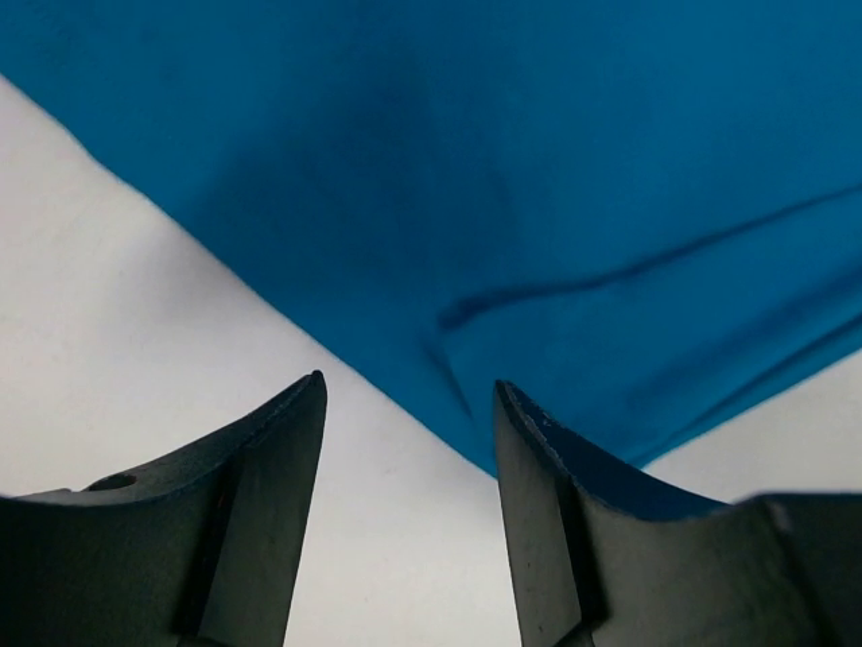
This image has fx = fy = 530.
Work out how far left or right the cloth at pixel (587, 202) is from the claw. Answer in inches. -> 2.4 inches to the right
Moving forward 4 inches along where it's aimed, does the hand stay short of the cloth? Reply YES or NO. -> NO
